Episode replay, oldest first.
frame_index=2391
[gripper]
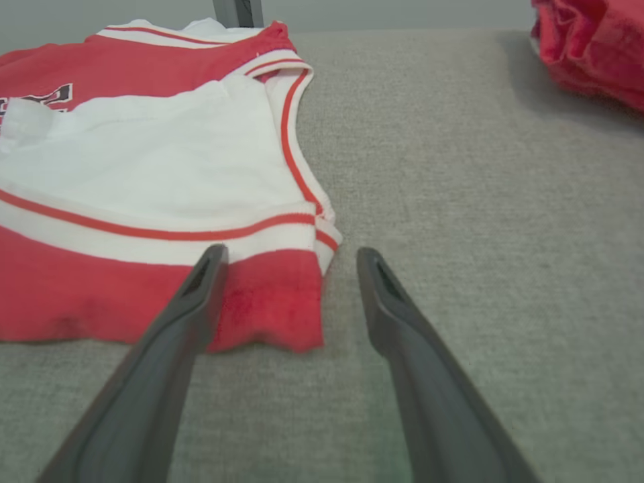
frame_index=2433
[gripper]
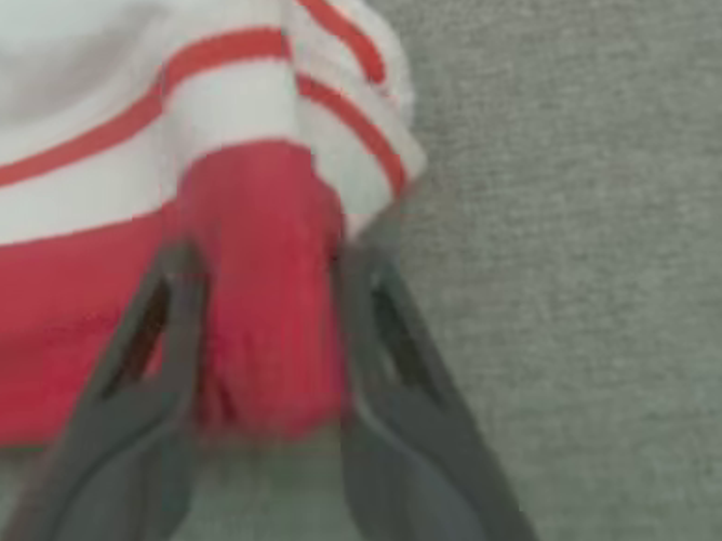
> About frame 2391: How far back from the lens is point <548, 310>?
About 4.3 inches.
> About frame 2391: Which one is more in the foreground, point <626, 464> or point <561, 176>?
Point <626, 464>.
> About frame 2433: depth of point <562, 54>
About 5.9 inches.
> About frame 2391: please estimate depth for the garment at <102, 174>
About 5.3 inches.
